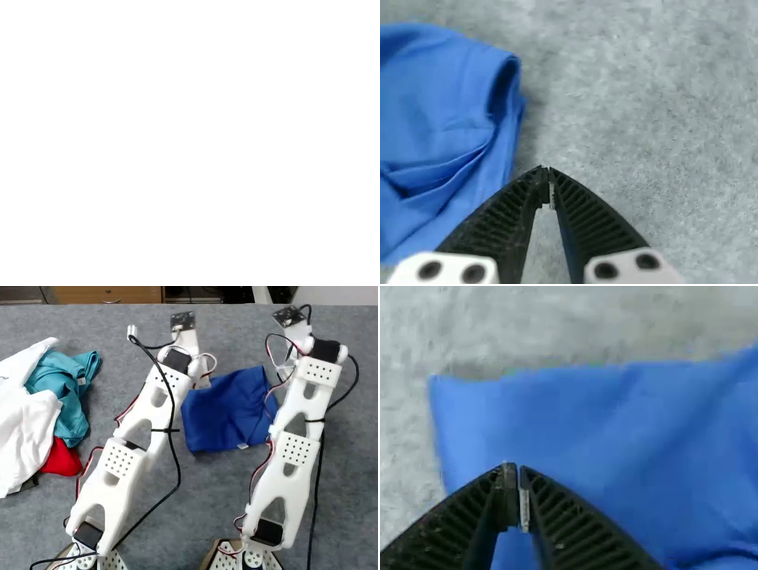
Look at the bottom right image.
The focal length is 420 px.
straight-line distance the blue shirt @ [665, 441] to the point at [401, 431]: 3.8 inches.
the blue shirt @ [665, 441] camera range: 6.0 inches.
estimated depth of the point at [401, 431]: 6.2 inches.
nearer to lens (the point at [554, 358] / the point at [540, 397]): The point at [540, 397].
the point at [577, 335] camera range: 6.7 inches.
closer one (the point at [636, 288], the point at [645, 387]): The point at [645, 387].
